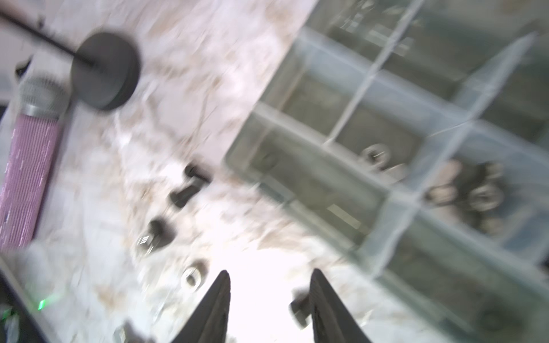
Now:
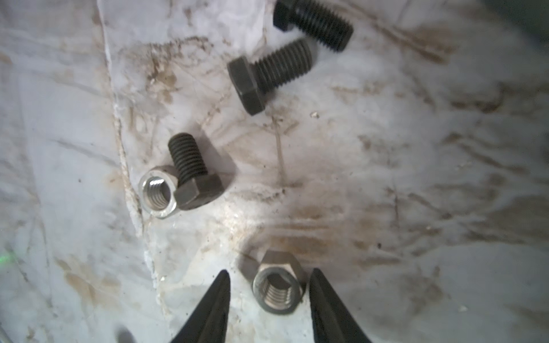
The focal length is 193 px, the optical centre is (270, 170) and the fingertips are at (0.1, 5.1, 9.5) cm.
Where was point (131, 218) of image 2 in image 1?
[132, 259]
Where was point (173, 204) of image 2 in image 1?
[151, 247]
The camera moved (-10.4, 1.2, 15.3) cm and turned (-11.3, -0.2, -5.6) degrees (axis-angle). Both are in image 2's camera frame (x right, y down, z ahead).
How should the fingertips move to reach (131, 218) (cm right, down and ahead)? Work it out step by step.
Same point in image 1: (132, 259)
Lens distortion: small, but non-square pixels can throw off triangulation
Depth by eye ≈ 12.0 cm
Right of the camera ≈ -8.7 cm
Down from the camera ≈ 2.8 cm
From the fingertips = (right, down, depth) - fingertips = (-8.7, 2.8, 12.0) - (0.1, 5.1, 9.5) = (-8.8, -2.3, 2.5) cm
Between the fingers? no
